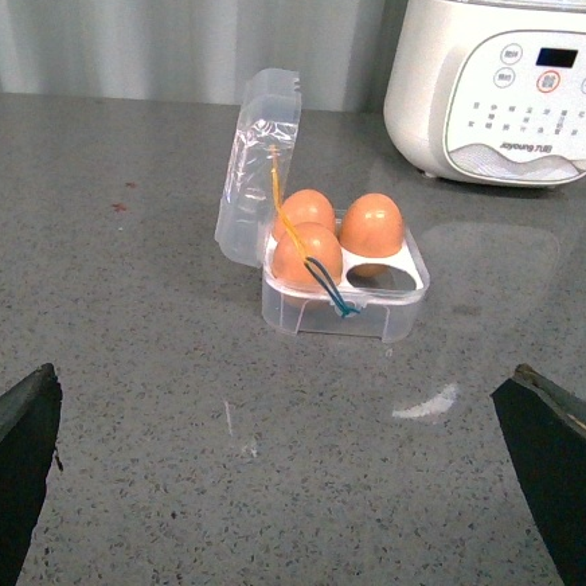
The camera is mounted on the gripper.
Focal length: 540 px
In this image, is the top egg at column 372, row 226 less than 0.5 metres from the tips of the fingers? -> yes
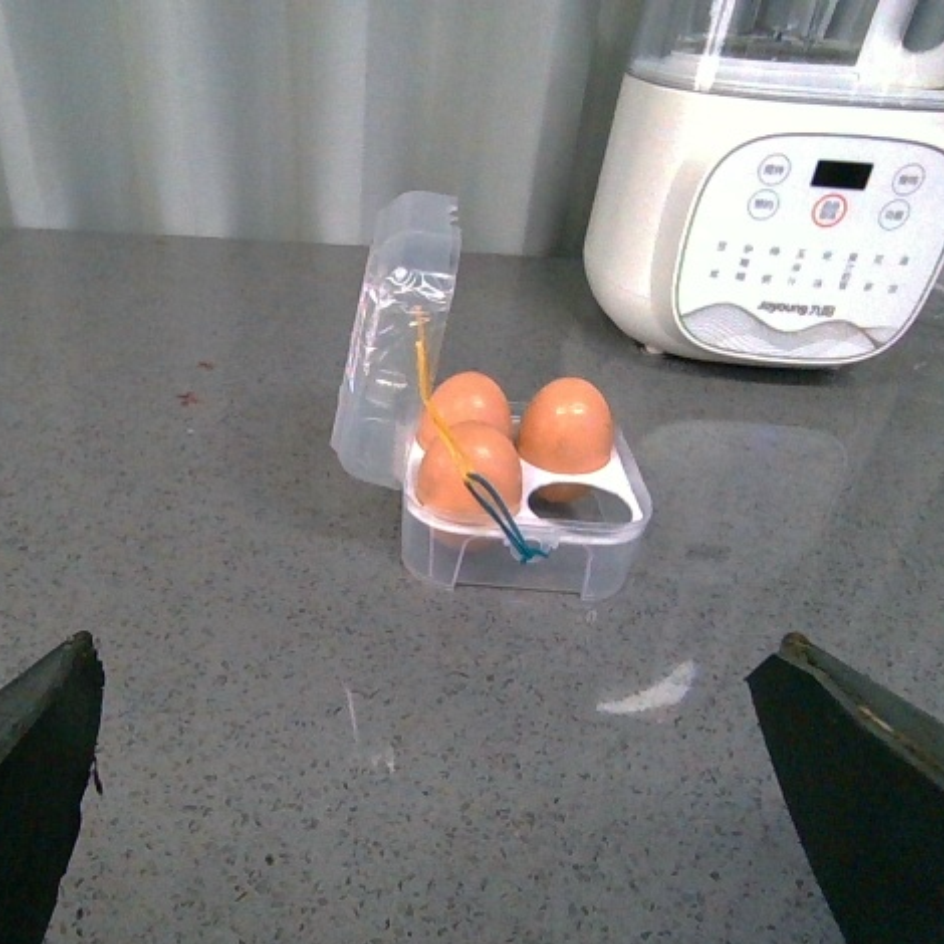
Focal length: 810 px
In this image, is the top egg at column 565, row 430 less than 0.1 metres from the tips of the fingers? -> no
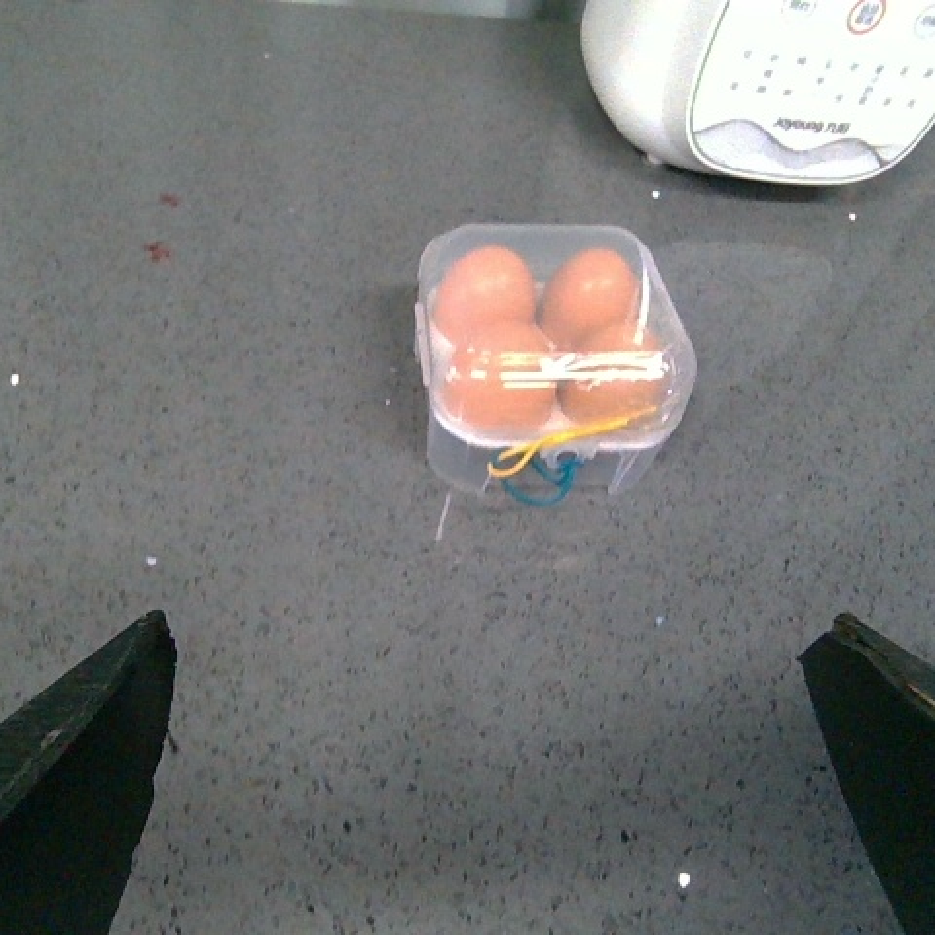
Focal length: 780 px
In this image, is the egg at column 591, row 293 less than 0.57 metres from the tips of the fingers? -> yes
